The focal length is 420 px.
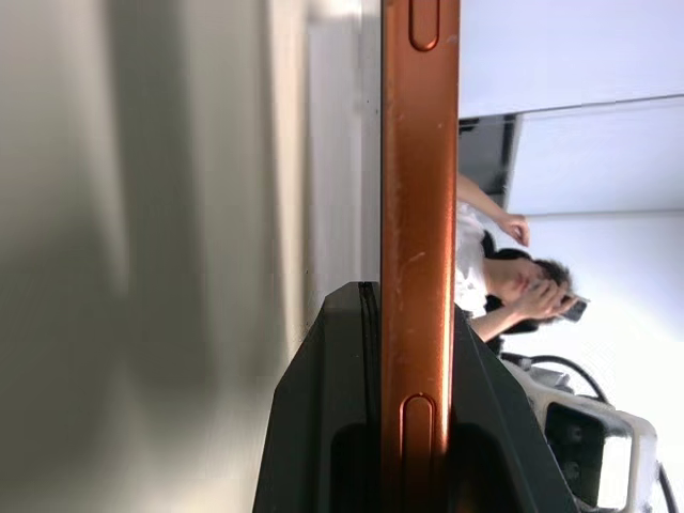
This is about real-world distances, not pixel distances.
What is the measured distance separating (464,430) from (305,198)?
0.517 feet

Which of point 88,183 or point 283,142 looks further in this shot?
point 283,142

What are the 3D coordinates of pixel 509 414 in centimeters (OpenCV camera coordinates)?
(2.5, 2.3, 6.2)

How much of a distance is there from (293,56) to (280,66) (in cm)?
1.8

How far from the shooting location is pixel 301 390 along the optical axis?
0.066 meters

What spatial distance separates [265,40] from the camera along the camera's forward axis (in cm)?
17.0

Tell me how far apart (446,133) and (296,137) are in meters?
0.148

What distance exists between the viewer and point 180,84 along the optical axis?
0.394ft

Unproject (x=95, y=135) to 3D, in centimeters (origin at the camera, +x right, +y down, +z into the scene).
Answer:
(-5.4, -2.7, 9.2)

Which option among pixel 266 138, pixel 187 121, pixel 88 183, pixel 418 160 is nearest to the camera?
pixel 418 160

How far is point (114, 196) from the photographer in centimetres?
9.6

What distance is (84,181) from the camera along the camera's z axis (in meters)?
0.089

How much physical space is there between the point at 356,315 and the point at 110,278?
5.9 centimetres

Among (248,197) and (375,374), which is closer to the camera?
(375,374)

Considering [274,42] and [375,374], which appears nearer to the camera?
[375,374]

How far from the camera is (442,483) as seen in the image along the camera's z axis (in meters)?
0.059

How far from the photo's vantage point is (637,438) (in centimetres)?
18.9

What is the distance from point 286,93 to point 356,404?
0.517 feet

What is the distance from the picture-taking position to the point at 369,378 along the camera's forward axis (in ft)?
0.222

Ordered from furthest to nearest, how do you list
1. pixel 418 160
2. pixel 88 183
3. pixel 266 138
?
pixel 266 138 → pixel 88 183 → pixel 418 160

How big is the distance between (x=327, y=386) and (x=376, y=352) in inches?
0.41

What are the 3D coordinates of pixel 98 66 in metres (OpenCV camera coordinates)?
(-0.054, -0.042, 0.092)

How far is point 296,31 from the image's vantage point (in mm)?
195
